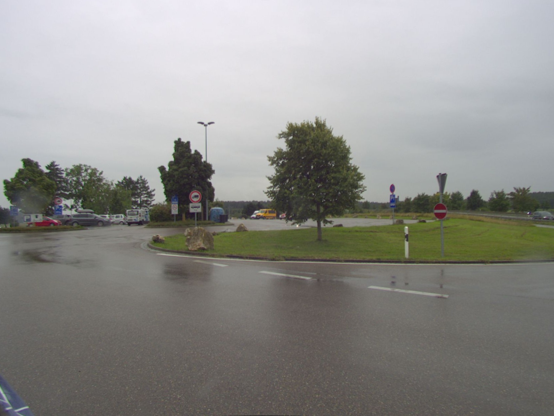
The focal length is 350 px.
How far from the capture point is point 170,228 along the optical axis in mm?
29970

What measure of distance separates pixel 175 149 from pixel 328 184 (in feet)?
66.8

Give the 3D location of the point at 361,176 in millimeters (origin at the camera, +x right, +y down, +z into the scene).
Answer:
(4090, -1486, 16837)

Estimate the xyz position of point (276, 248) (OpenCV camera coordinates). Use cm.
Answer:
(-2, 168, 1462)

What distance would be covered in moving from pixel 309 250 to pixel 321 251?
498 mm

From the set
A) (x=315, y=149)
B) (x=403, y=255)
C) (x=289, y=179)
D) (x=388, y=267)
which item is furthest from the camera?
(x=289, y=179)

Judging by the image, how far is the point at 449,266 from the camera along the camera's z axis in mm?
10660

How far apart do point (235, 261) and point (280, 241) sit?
19.8ft

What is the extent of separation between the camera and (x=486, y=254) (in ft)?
46.4

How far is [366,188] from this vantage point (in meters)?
15.9

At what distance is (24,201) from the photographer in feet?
101

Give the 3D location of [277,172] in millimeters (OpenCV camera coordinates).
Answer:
(20, -1554, 15541)

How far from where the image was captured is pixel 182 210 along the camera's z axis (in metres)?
31.8

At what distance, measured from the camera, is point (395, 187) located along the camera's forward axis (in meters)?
23.6

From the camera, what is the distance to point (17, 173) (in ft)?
102

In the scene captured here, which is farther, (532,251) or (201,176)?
(201,176)

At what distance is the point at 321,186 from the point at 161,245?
7.43 meters

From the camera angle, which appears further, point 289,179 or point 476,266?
point 289,179

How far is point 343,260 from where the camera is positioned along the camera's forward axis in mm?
11286

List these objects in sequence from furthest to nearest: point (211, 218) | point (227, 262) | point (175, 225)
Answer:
point (211, 218)
point (175, 225)
point (227, 262)

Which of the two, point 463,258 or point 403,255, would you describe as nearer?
point 463,258

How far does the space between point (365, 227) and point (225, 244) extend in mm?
9683

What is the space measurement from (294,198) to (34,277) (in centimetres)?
952
